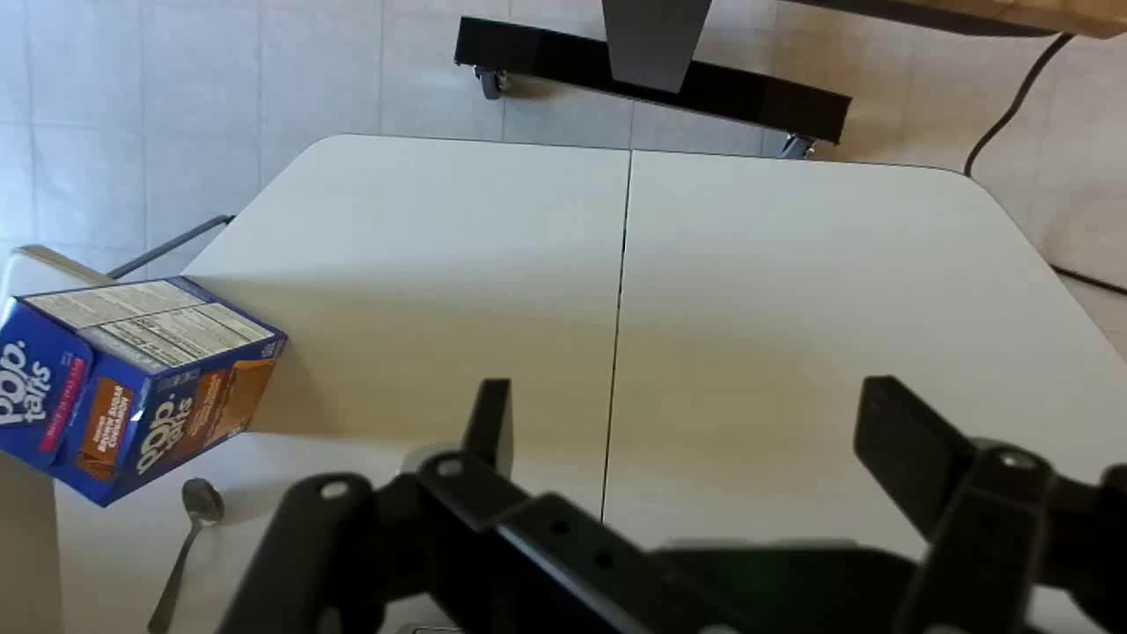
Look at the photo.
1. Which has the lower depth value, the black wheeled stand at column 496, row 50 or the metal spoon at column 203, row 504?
The metal spoon.
